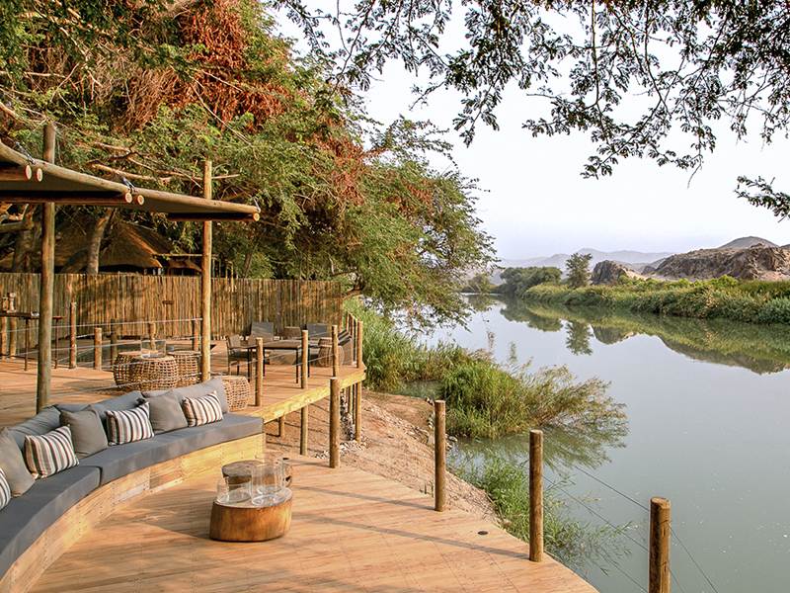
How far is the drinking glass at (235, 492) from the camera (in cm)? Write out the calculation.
Opposite edges: (216, 490), (250, 490)
Physical size ≈ 22.8 cm
Apparent size = 250 − 216 = 34 px
Focal length ≈ 550 px
Depth = focal length × physical size / apparent size = 550 × 22.8 / 34 = 368.8 cm
